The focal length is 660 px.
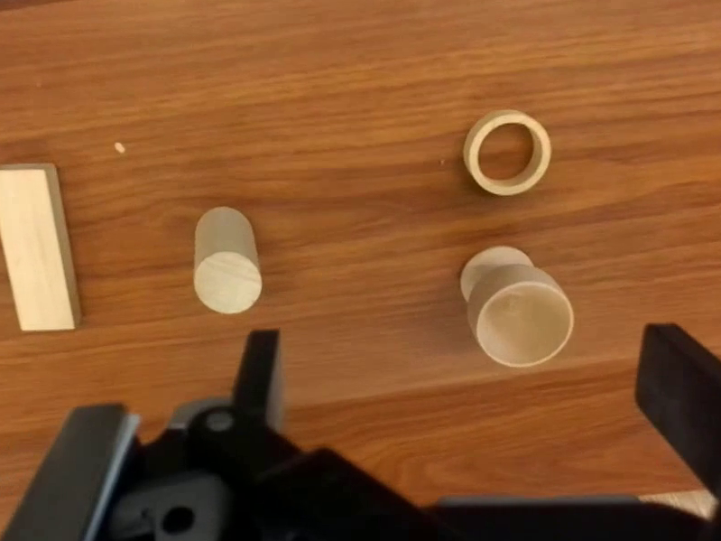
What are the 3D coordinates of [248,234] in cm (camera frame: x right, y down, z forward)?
(-5.9, -1.9, 34.9)

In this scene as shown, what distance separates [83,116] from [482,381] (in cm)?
27.7

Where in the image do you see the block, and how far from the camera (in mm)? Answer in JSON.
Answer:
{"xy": [33, 249], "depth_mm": 353}

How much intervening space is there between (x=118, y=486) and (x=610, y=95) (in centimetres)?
32.8

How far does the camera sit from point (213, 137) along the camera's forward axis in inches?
13.90

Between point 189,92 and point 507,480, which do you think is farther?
point 507,480

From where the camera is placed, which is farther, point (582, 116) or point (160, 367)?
point (160, 367)

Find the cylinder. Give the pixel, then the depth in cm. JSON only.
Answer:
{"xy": [227, 263], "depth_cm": 30.9}

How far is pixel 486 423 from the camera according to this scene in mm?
429

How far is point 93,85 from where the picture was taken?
342mm

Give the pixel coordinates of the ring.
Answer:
[472,153]

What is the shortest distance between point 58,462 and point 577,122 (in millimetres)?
320

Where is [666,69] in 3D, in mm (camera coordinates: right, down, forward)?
(159, -104, 348)

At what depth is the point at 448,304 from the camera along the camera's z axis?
1.294 ft

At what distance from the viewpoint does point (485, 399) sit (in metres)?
0.42

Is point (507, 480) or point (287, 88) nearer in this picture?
point (287, 88)

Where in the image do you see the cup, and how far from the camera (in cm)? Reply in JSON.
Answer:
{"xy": [522, 321], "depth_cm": 34.1}

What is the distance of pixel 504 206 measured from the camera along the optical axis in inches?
14.69

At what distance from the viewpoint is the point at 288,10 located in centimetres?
33.2

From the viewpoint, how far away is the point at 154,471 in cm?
11.0

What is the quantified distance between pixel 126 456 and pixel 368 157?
0.898ft
